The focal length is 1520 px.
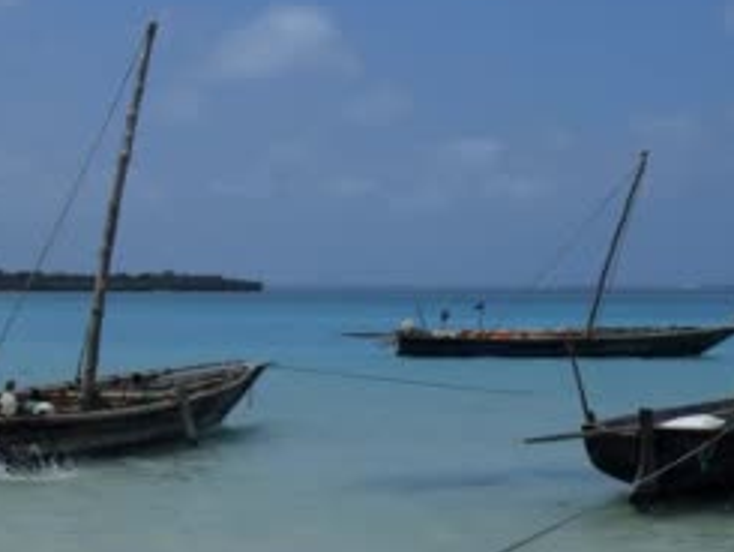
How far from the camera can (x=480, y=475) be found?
2007cm

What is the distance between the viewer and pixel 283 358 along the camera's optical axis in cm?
5488

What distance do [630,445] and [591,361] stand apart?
109 ft

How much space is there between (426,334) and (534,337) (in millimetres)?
3603

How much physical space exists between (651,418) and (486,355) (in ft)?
105

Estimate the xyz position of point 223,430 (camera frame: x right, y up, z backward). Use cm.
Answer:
(-240, -259, -2551)

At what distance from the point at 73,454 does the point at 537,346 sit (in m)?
28.4

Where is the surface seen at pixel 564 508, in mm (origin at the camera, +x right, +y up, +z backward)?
(2154, -2531, -16457)

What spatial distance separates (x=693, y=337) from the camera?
159 ft

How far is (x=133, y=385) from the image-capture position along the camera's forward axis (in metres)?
23.9

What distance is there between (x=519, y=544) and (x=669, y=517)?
68.4 inches

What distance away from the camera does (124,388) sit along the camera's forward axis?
2370cm

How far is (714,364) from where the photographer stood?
4935 centimetres

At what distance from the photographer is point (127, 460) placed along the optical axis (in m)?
20.2

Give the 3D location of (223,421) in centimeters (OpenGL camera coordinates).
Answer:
(-244, -248, -2593)

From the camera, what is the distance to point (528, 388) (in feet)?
120

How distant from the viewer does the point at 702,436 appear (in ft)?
49.3
